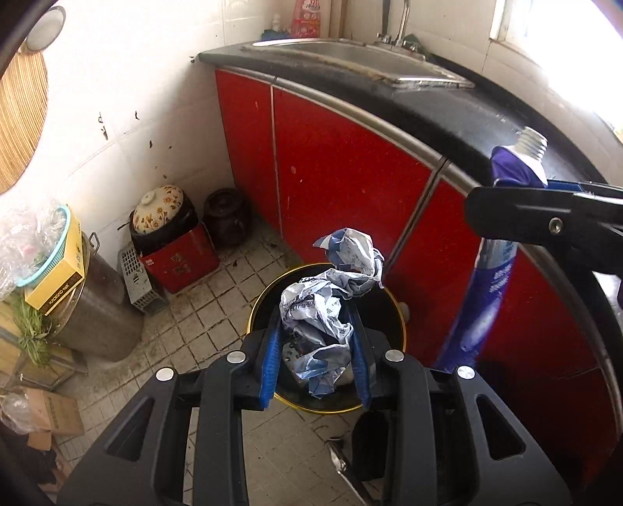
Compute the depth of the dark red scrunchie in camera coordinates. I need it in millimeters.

not in frame

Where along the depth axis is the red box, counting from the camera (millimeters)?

766mm

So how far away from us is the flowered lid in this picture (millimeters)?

686mm

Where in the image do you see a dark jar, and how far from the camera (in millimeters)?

(226, 214), 867mm

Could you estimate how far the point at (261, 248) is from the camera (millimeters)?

1029mm

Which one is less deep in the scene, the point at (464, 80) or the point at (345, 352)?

the point at (345, 352)

